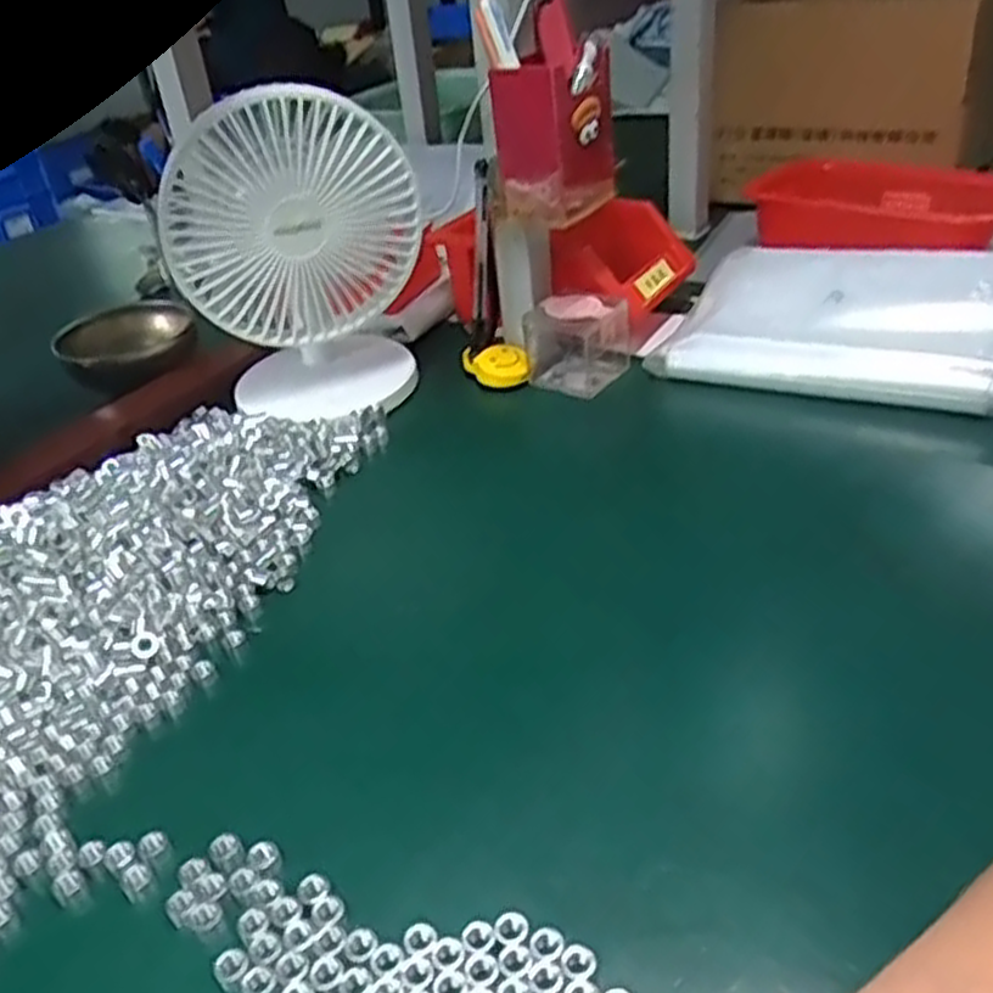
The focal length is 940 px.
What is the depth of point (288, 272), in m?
0.598
